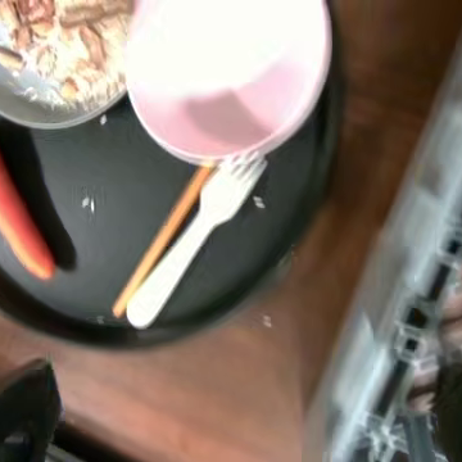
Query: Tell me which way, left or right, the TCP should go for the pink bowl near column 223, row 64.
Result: Left
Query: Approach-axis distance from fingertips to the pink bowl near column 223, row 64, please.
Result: 197 mm
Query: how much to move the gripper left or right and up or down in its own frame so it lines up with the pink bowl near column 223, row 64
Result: 15 mm left, then 58 mm up
